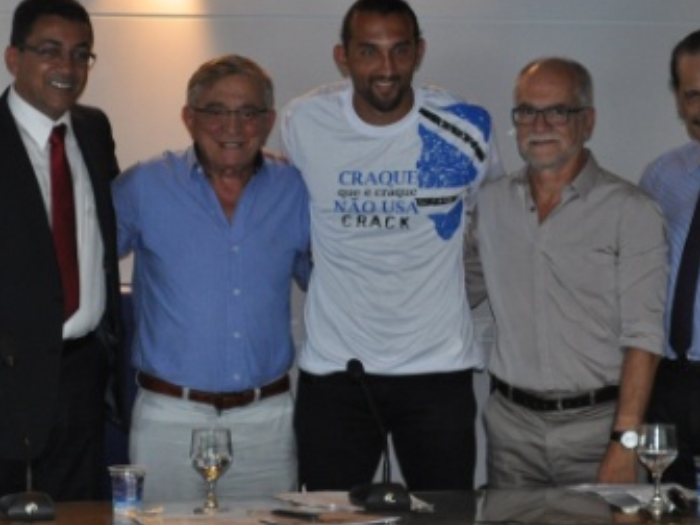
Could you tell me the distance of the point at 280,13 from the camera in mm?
5800

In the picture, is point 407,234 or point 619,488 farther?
point 407,234

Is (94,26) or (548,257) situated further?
(94,26)

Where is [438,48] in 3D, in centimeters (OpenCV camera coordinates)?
(29, -70, 591)

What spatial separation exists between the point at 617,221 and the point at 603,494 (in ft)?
3.02

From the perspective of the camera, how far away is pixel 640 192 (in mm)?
4631

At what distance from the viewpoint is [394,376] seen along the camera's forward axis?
4.71 meters

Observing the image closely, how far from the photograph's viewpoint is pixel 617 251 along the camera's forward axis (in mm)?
4568

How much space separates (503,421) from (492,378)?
15 centimetres

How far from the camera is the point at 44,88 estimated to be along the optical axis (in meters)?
4.50

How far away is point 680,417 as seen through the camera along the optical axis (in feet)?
15.5

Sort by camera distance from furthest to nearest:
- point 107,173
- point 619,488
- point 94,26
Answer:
point 94,26, point 107,173, point 619,488

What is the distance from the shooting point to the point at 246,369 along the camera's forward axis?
4675 millimetres

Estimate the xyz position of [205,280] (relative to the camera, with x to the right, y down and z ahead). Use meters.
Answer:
(-0.38, 0.05, 4.66)

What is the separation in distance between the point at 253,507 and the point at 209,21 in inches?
96.8

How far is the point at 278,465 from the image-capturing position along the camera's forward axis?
15.5 feet

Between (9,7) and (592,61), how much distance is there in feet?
6.35

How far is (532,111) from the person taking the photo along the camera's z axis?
15.1ft

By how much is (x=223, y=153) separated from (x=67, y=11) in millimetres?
542

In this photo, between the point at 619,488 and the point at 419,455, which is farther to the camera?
the point at 419,455

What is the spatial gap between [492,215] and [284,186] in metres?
0.56

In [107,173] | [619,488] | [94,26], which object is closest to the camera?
[619,488]

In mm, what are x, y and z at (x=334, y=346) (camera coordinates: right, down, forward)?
(-41, 223, 4733)
